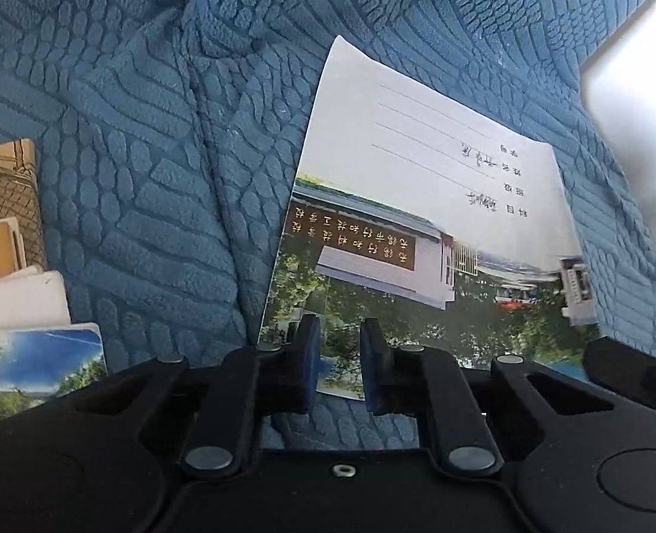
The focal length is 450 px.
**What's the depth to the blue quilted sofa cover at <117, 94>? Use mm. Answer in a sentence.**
That's 167mm.

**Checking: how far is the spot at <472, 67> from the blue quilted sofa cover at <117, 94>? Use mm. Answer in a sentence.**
That's roughly 230mm.

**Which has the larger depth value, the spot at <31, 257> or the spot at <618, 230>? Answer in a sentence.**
The spot at <618, 230> sits farther back.

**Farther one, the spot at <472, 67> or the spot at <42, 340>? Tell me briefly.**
Farther: the spot at <472, 67>

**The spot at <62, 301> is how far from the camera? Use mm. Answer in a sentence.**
I'd estimate 104mm.

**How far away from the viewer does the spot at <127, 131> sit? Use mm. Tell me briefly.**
Maybe 166mm.

